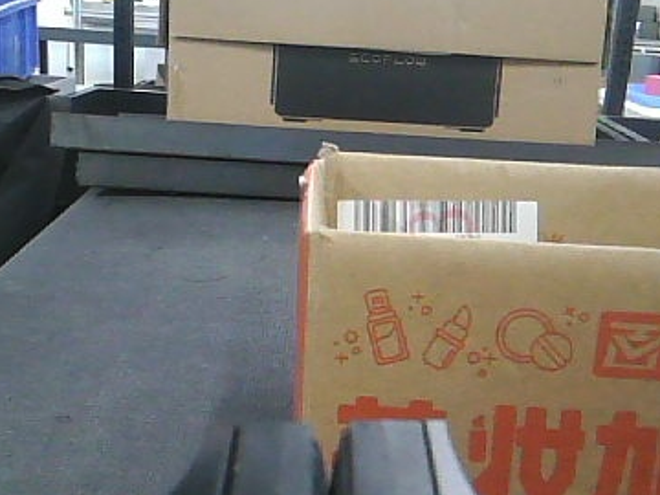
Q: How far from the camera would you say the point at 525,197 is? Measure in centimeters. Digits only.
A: 45.3
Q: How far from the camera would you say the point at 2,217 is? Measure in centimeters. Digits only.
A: 117.3
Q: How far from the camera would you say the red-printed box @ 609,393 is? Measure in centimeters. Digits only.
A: 31.7
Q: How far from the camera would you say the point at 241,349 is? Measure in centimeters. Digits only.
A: 59.3
